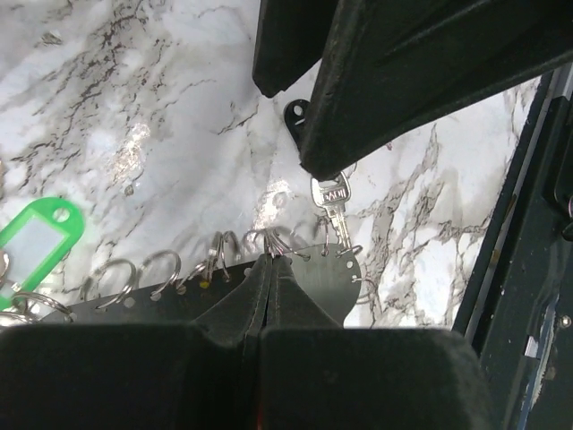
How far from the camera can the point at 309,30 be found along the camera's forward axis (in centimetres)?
12.9

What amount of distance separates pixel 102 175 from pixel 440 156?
0.210 m

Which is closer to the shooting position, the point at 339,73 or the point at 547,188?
the point at 339,73

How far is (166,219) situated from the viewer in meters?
0.161

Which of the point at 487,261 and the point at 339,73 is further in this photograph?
the point at 487,261

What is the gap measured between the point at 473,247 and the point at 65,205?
0.252 m

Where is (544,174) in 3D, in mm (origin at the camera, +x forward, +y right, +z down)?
(305, 225, -40)

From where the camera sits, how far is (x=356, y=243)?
0.207 m

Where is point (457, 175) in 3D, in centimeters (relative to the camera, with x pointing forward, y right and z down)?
(25.1, 12.1, -3.2)

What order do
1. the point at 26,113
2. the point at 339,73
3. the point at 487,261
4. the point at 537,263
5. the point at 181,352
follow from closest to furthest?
the point at 181,352, the point at 339,73, the point at 26,113, the point at 487,261, the point at 537,263

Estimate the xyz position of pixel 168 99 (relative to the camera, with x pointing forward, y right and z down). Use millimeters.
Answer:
(166, -57, -57)

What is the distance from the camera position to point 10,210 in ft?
0.445

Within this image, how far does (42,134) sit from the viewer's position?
142mm

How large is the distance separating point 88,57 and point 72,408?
165 millimetres

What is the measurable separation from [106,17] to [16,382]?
0.174 m

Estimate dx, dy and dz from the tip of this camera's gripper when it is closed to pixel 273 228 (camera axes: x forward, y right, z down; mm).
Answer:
(35, -2, -14)

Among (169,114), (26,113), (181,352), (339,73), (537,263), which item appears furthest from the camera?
(537,263)

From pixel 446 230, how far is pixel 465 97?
0.168 meters

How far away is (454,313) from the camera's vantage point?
23.9cm

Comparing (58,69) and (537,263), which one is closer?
(58,69)

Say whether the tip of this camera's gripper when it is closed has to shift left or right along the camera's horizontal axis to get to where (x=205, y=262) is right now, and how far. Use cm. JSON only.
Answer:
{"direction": "left", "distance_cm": 3.3}

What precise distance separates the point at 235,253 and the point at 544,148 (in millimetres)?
299

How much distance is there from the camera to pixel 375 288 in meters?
0.211

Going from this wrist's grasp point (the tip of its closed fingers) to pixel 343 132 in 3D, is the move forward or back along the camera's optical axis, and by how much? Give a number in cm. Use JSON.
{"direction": "back", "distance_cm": 5.6}

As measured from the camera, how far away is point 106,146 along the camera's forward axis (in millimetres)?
152

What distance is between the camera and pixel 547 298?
0.286 m

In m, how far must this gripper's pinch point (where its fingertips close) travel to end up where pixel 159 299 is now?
0.054
